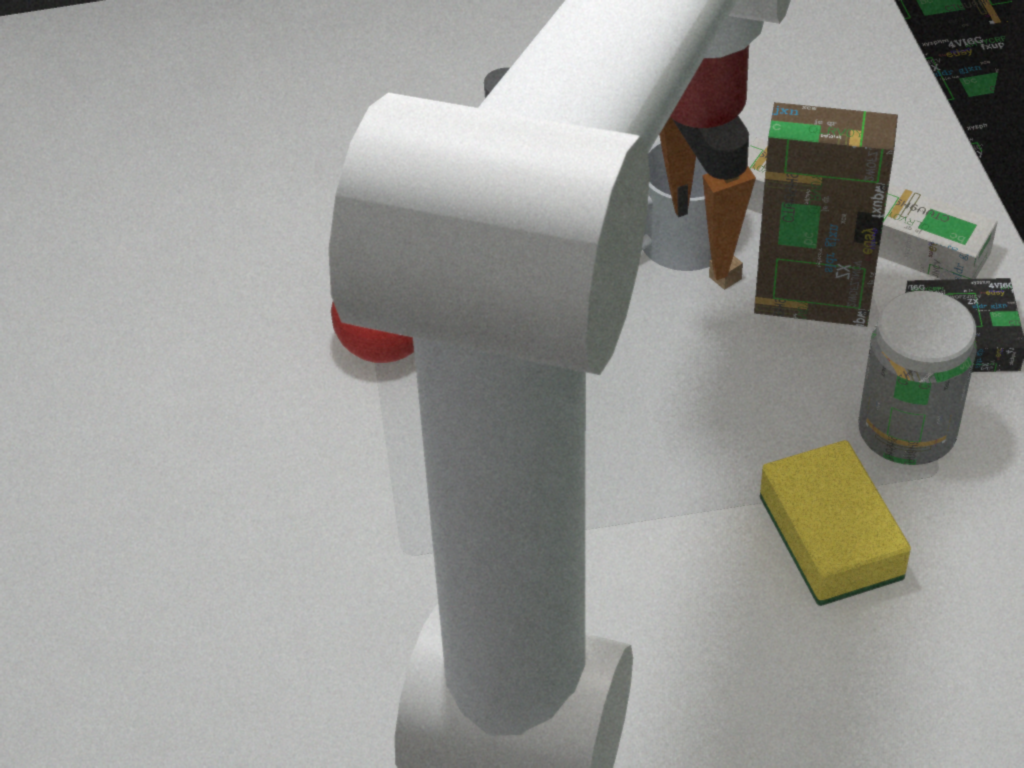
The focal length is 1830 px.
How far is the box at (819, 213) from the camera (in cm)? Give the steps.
Actual span ≈ 8.8 cm
Endpoints: (762, 207), (883, 220)
Apparent span = √((883 − 762)² + (220 − 207)²) = 122 px
Distance from the camera = focal length × actual span ÷ apparent span = 1830 × 8.8 ÷ 122 = 132.0 cm
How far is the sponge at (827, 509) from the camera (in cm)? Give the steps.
Actual span ≈ 10.7 cm
Endpoints: (798, 454), (871, 589)
Apparent span = √((871 − 798)² + (589 − 454)²) = 153 px
Distance from the camera = focal length × actual span ÷ apparent span = 1830 × 10.7 ÷ 153 = 128.0 cm
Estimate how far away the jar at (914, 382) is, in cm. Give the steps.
Actual span ≈ 12.9 cm
Endpoints: (897, 462), (935, 292)
Apparent span = √((935 − 897)² + (462 − 292)²) = 174 px
Distance from the camera = focal length × actual span ÷ apparent span = 1830 × 12.9 ÷ 174 = 135.7 cm
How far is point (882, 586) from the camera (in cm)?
125.2
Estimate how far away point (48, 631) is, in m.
1.261
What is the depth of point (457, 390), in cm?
75.7
